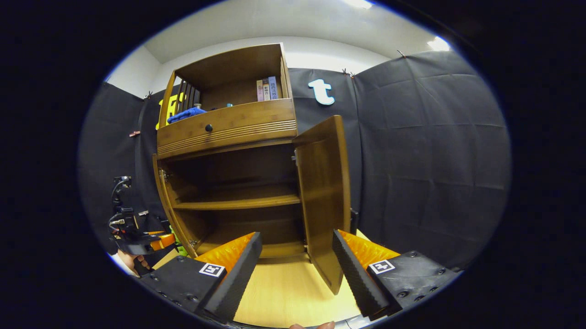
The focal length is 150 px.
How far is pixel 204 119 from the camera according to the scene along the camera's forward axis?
418 mm

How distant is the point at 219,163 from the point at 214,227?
1.546 ft

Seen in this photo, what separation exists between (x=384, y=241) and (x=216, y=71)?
5.863 ft

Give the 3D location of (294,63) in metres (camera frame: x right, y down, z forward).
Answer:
(0.006, -1.095, 1.015)

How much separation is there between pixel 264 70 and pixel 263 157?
2.056 ft

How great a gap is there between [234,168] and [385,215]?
3.742ft

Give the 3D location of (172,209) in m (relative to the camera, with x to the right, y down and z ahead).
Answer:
(-0.520, 0.201, 0.438)

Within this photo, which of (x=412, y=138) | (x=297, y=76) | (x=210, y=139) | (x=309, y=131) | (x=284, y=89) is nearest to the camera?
(x=309, y=131)

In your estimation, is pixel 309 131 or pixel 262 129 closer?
pixel 309 131

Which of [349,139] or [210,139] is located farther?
[349,139]

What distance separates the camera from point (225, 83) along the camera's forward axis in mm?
735

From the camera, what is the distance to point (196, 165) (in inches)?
28.65

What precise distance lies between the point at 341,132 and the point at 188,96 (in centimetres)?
89.4

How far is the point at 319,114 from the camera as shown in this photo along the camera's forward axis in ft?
3.429

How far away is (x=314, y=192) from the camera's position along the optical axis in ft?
1.116

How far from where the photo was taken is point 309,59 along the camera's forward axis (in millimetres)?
1033

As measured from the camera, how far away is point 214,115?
422 mm

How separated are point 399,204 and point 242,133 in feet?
3.457

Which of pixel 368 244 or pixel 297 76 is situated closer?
pixel 368 244

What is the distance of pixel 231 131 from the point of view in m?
0.433

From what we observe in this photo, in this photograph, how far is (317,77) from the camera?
3.396ft

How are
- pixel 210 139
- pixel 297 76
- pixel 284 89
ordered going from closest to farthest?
pixel 210 139
pixel 284 89
pixel 297 76

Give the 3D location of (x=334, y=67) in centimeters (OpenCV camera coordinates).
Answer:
(39.9, -112.5, 107.1)
